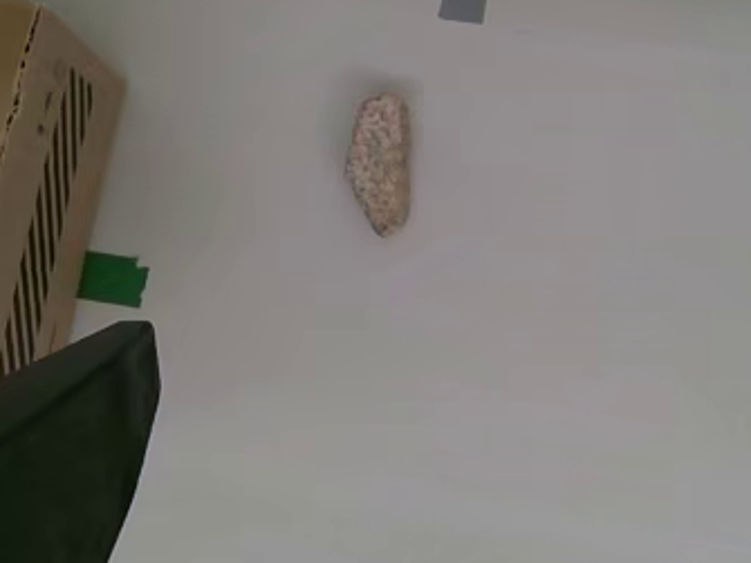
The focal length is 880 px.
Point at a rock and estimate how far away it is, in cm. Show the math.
Pixel: (379, 149)
Endpoints: (378, 95), (378, 234)
Apparent size = 234 - 95 = 139 px
Real size ≈ 7.1 cm
Distance from the camera = focal length * real size / apparent size = 880 * 7.1 / 139 = 44.9 cm
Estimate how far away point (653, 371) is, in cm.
43.2
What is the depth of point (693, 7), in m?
0.49
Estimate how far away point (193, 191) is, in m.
0.47
